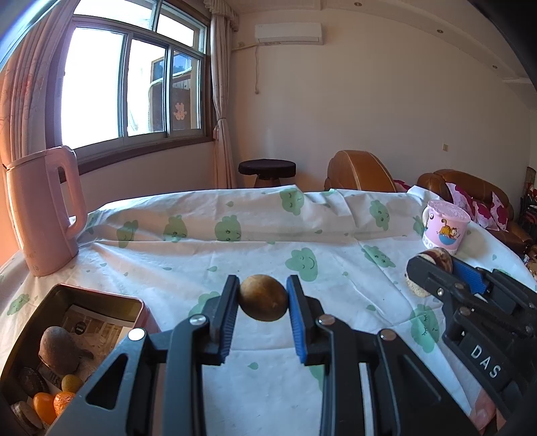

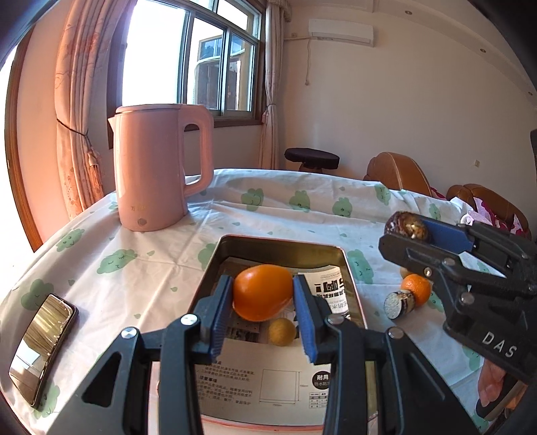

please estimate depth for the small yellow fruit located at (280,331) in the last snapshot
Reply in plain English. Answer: Depth: 164mm.
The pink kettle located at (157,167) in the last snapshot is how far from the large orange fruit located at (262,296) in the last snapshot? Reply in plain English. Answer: Roughly 284mm in a straight line.
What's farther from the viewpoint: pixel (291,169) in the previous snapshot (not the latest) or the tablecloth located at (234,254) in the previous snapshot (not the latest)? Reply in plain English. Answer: Pixel (291,169) in the previous snapshot (not the latest).
